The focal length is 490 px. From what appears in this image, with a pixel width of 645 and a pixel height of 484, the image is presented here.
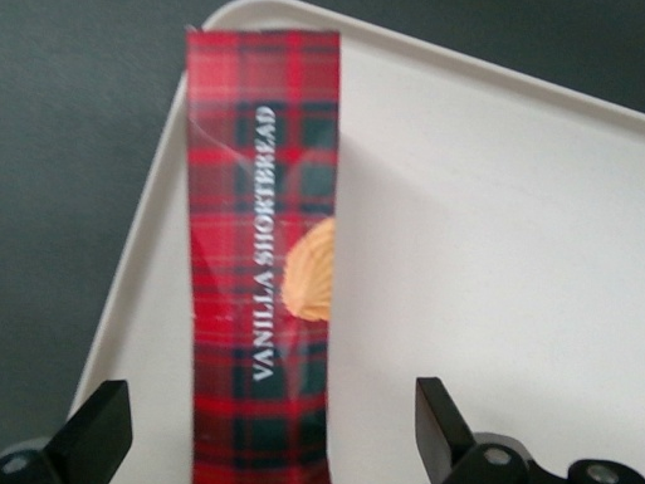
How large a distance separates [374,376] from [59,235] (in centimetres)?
16.0

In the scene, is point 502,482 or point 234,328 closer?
point 502,482

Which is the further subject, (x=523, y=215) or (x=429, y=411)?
(x=523, y=215)

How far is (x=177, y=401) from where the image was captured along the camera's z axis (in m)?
0.224

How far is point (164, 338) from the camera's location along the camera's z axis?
0.733 feet

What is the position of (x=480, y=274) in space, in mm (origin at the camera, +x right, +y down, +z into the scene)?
(75, 15, 233)

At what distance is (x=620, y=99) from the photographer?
0.238 m

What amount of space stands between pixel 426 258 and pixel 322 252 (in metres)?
0.109

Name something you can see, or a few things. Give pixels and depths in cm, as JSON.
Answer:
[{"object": "cream-white tray", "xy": [503, 282], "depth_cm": 23.4}, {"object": "red cookie box", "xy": [262, 282], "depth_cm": 13.3}]

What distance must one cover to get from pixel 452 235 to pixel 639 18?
14.2cm

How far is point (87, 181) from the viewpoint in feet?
0.728

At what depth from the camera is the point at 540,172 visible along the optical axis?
23.5 centimetres

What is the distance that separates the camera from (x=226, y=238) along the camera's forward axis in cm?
13.2

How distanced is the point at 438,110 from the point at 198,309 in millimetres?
155

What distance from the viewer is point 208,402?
0.451 ft

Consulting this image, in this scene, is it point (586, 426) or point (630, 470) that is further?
point (586, 426)

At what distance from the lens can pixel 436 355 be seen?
0.760 ft

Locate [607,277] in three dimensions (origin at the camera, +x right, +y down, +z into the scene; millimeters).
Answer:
(136, 17, 237)
